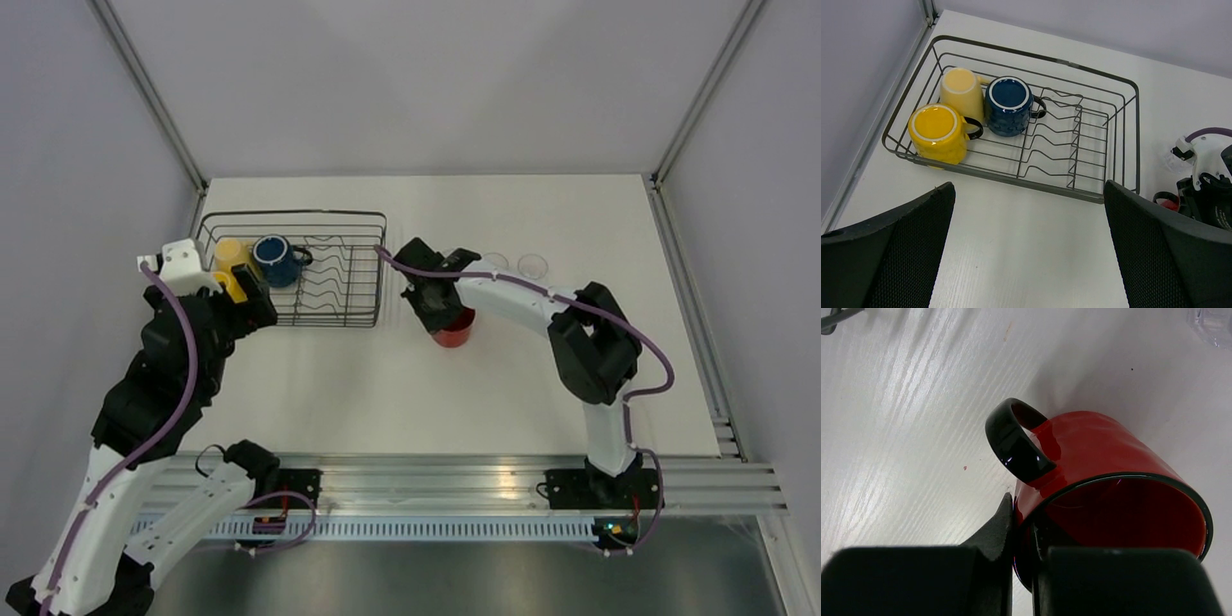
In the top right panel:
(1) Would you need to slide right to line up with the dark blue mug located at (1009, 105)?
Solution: no
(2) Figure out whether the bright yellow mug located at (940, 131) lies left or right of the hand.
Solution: left
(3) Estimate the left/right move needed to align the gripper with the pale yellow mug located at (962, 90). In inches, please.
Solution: 4.2 inches left
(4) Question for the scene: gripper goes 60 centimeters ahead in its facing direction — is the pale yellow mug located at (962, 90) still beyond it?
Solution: no
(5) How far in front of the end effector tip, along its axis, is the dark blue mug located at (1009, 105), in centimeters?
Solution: about 26.0 centimeters
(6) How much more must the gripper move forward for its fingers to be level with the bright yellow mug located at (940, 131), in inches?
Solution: about 7.7 inches
